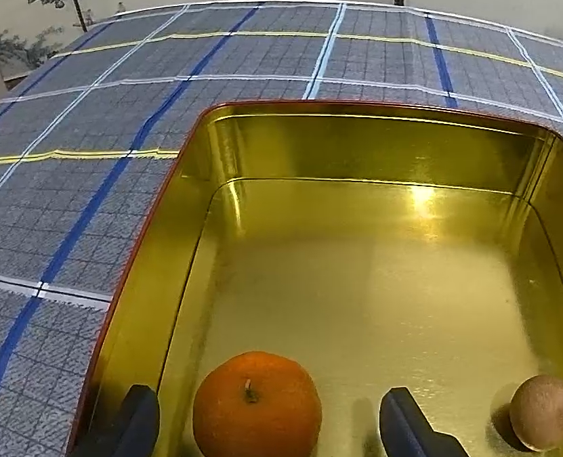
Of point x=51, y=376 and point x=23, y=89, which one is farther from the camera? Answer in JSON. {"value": "point x=23, y=89"}
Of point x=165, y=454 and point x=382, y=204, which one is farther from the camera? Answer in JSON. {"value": "point x=382, y=204"}
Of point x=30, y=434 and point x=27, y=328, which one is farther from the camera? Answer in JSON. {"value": "point x=27, y=328"}
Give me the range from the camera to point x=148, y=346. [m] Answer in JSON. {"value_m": 0.136}
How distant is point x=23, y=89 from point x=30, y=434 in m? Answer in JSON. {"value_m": 0.399}
